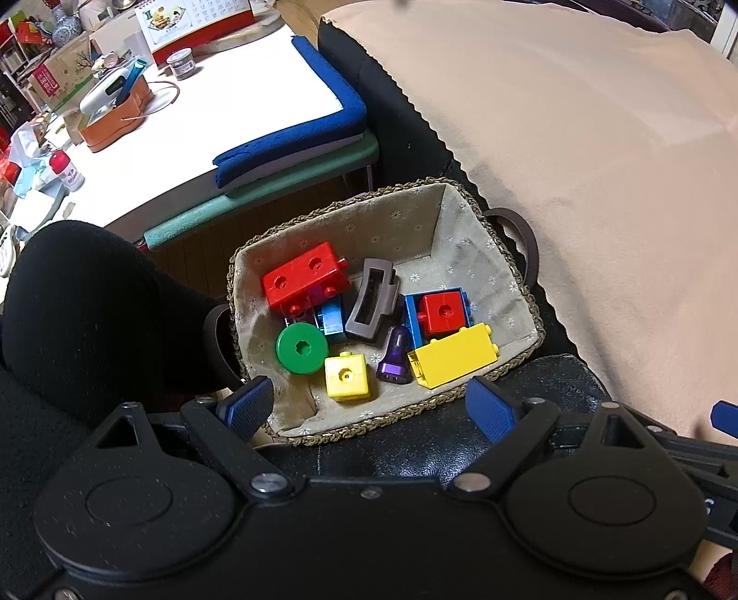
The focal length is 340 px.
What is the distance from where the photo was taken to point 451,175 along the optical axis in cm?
32.6

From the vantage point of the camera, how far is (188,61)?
0.497m

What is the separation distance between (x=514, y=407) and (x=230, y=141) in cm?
46.3

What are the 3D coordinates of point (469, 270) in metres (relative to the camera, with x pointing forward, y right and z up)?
(0.319, 0.094, 0.032)

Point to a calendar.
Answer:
(183, 19)

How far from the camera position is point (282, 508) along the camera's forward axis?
53mm

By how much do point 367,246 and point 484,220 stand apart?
11.8cm

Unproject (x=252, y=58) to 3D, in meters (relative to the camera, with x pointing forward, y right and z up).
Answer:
(0.527, -0.235, 0.485)

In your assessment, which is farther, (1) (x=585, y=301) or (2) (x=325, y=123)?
(2) (x=325, y=123)

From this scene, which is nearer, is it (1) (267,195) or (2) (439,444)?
(2) (439,444)

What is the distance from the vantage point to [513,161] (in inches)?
10.55

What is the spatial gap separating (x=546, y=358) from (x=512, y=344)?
1.25 inches

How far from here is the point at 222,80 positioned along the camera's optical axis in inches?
19.56

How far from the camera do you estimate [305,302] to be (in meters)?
0.311

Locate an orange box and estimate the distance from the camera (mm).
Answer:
(116, 121), 425 mm

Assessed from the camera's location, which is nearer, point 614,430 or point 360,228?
point 614,430

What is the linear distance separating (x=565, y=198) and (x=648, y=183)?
0.104m

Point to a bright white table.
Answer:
(221, 130)

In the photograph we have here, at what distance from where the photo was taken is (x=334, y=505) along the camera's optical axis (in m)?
0.055

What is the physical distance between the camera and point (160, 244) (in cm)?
41.5
